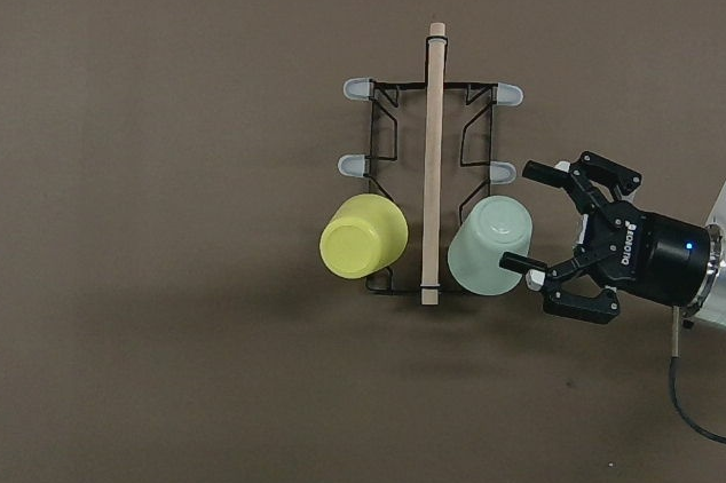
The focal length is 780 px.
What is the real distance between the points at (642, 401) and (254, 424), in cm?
41.3
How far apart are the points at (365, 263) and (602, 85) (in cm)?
35.5
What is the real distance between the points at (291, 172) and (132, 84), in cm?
20.6
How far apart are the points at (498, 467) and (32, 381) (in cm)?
50.1
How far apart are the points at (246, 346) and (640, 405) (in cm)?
42.5
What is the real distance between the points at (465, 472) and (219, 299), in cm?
31.9
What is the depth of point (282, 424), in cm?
83.0
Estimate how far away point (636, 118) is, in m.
0.870
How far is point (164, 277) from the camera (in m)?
0.845
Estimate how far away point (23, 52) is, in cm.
87.6
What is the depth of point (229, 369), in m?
0.837
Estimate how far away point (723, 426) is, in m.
0.833
